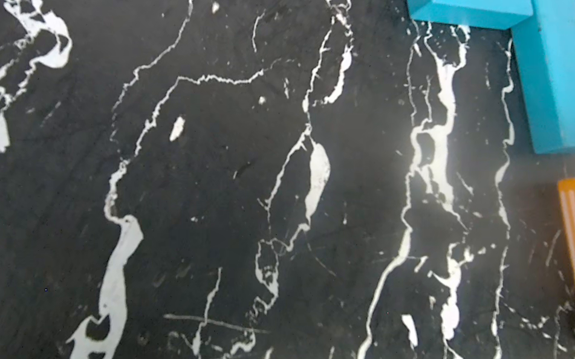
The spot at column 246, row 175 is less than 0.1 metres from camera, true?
No

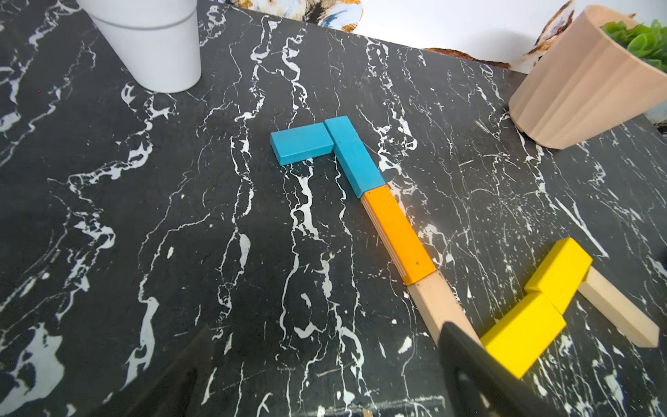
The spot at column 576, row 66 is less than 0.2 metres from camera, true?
No

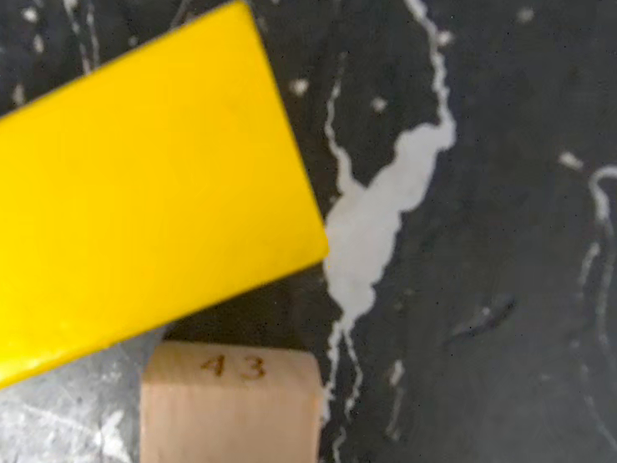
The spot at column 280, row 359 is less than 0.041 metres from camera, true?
No

